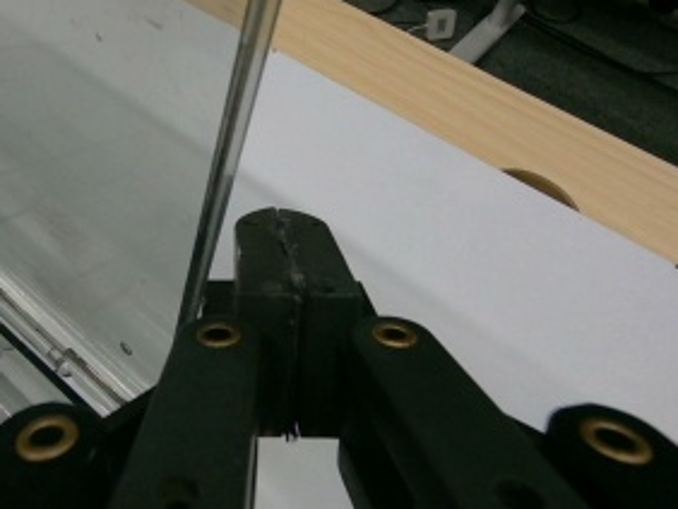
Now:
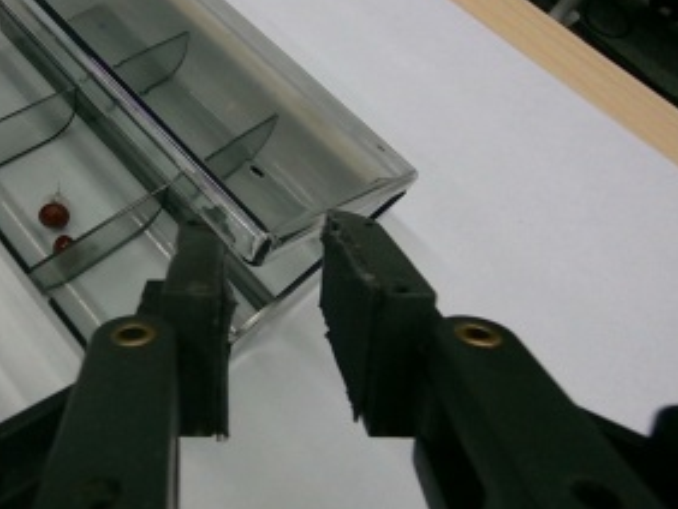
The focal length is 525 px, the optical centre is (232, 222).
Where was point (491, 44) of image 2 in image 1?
[358, 111]
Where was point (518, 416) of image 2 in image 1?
on the gripper
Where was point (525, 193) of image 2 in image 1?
hidden
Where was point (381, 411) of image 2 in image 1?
on the gripper
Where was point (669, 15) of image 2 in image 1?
out of view
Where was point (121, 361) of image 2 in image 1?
on the gripper
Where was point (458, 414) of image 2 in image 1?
on the gripper
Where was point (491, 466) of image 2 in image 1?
on the gripper
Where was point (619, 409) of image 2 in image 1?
out of view
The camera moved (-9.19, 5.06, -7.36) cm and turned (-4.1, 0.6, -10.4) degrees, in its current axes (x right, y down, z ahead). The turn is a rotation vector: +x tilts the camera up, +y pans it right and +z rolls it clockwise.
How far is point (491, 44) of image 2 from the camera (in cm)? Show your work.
Same point in image 1: (358, 111)
Lens distortion: small
With the camera's turn undone = (358, 111) rotated by (4.1, -0.6, 10.4) degrees = (376, 96)
Disparity in x = 376 − 491 = -115 px
Pixels from centre = 376 − 232 = 144 px
Depth = (focal length × move right − pixels from centre × move ahead) / disparity = (525 × (-9.19) − 144 × (-7.36)) / (-115) = (-4824.75 − (-1059.84)) / (-115) = -3764.91 / (-115) = 32.7 cm
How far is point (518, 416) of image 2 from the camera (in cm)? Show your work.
Same point in image 1: it moves with the camera, so can't triangulate
Depth by eye ≈ 5.6 cm
